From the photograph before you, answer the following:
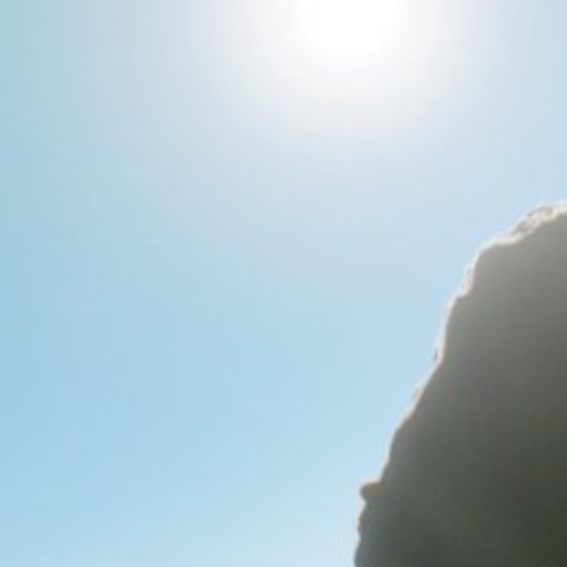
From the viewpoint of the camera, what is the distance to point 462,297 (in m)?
47.6

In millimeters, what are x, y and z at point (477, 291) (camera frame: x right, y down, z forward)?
(13473, 566, 47503)

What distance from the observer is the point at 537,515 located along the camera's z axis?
127ft

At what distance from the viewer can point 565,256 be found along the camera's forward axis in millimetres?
46333

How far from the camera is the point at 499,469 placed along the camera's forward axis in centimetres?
4110

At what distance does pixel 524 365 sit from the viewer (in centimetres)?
4264

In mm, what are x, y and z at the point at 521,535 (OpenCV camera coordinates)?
(14763, 15504, 39860)

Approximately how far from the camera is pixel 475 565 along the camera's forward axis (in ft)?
152

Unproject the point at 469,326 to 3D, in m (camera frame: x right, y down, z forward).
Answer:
(12.72, 2.91, 46.72)

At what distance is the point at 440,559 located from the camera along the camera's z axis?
48.7 metres

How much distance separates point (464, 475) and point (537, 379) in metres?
8.07

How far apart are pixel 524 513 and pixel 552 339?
36.1 feet

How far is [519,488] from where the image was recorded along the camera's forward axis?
39.6 m

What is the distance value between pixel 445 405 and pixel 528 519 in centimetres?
1053

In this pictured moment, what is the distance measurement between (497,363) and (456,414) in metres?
4.77

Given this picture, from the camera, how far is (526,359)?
140 feet
